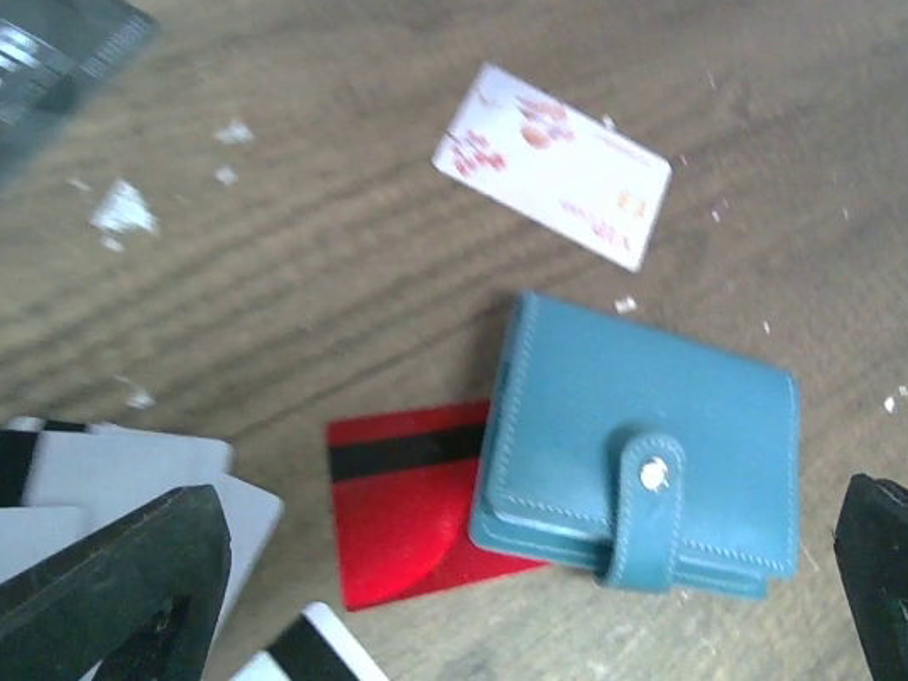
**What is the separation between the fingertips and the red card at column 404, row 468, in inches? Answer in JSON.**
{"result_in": 4.5}

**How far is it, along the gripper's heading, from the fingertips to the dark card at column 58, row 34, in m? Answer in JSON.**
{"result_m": 0.154}

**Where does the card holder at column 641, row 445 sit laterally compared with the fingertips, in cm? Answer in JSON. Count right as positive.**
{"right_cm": 3.3}

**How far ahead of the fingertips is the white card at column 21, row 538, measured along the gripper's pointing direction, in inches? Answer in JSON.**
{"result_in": 1.9}

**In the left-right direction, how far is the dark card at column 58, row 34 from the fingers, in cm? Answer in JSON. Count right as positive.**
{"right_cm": -15.3}

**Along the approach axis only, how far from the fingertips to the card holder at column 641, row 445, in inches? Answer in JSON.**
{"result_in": 3.4}

